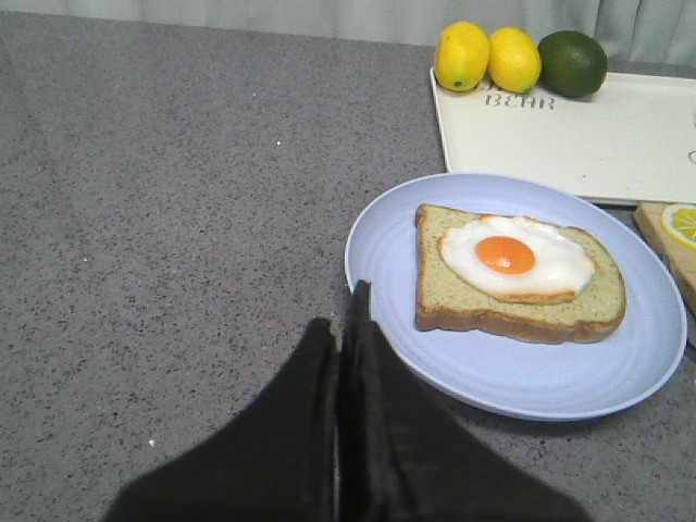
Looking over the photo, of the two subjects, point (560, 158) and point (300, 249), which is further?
point (560, 158)

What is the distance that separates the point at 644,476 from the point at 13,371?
1.202 ft

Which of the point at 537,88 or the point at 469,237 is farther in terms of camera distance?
the point at 537,88

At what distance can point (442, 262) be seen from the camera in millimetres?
377

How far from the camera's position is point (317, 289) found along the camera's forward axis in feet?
1.259

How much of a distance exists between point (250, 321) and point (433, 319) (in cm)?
12.2

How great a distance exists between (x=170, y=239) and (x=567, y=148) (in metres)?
0.394

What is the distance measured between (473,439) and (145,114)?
0.550 meters

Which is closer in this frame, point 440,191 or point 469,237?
point 469,237

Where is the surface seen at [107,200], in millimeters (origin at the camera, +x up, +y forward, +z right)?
(30, 445, -200)

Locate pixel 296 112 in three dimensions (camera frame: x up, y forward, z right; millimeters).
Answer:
(133, 573, -56)

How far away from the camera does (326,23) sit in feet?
2.367

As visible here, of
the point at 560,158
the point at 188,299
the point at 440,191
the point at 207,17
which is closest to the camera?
the point at 188,299

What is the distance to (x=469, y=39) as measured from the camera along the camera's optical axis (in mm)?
592

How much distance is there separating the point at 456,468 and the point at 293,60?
2.167 ft

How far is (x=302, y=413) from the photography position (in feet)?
0.259

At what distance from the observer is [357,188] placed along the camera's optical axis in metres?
0.478

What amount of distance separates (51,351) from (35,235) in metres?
0.119

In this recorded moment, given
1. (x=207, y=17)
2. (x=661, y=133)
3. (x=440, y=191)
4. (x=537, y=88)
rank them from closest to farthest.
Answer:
(x=440, y=191), (x=661, y=133), (x=537, y=88), (x=207, y=17)

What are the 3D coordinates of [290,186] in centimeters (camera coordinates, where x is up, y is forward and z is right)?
(4.5, 47.4, -5.2)

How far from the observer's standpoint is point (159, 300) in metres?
0.368

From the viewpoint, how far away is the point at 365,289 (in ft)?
0.447

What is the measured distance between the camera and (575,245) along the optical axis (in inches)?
15.23
